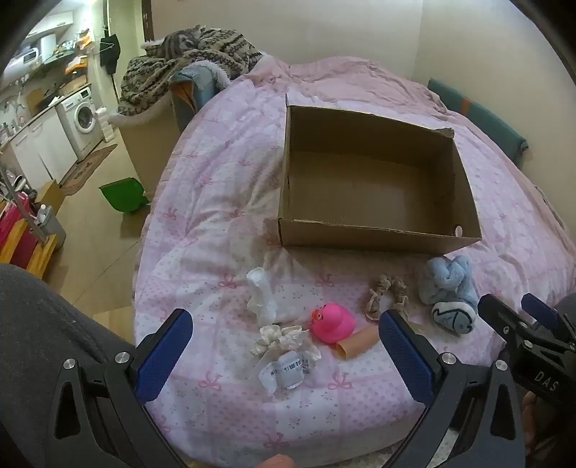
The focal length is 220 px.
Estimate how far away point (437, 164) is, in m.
0.315
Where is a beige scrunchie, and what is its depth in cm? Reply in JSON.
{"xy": [396, 286], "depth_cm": 25.6}
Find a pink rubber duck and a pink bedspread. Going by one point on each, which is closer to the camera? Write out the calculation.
Pink rubber duck: pixel (333, 322), depth ~ 21.1 cm
Pink bedspread: pixel (211, 228), depth ~ 31.6 cm
Depths: 21.1 < 31.6
Closer: pink rubber duck
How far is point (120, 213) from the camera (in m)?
1.024
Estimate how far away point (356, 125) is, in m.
0.290
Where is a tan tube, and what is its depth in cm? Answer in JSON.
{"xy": [363, 340], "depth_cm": 21.5}
